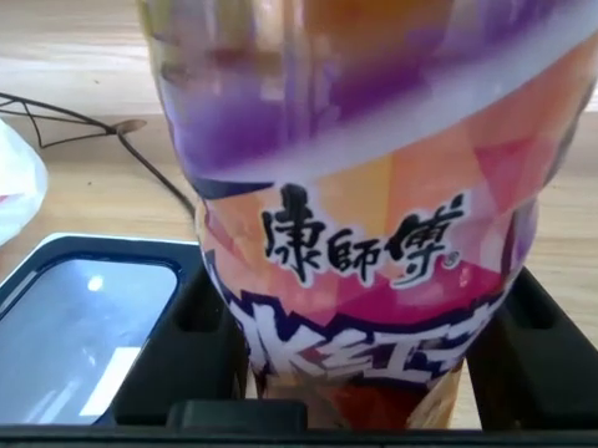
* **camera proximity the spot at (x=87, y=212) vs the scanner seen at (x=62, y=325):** The scanner seen at (x=62, y=325).
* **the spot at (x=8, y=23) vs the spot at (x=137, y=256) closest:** The spot at (x=137, y=256).
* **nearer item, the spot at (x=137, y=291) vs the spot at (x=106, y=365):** The spot at (x=106, y=365).
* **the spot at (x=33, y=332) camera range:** 15 cm.
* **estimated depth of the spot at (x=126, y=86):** 54 cm.
